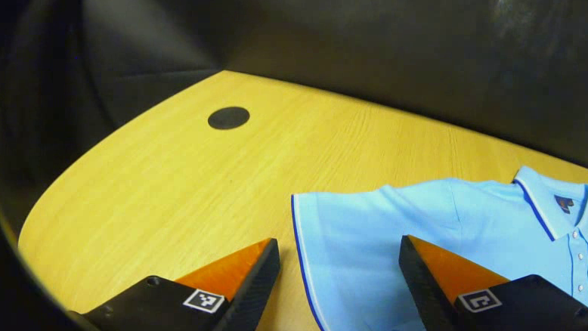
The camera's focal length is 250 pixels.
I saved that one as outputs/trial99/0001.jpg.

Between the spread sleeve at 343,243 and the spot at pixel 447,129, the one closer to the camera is the spread sleeve at 343,243.
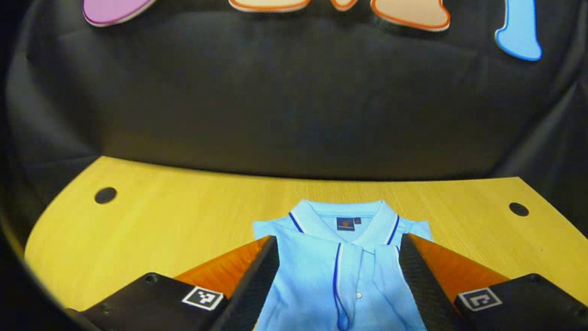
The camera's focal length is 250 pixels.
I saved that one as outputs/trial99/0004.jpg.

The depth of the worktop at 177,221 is 33.7 cm.
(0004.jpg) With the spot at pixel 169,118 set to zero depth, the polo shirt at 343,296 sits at -16.4 cm.
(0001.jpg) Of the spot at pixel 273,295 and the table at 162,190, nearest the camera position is the spot at pixel 273,295.
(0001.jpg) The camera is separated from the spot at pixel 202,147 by 24.5 cm.
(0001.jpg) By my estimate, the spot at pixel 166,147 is 24.5 cm from the camera.
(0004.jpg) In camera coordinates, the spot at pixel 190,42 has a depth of 30.4 cm.
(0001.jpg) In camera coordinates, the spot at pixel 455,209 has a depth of 17.0 cm.
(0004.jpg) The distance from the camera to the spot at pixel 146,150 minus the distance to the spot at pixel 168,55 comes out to 11.8 cm.
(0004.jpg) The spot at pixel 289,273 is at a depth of 25.6 cm.
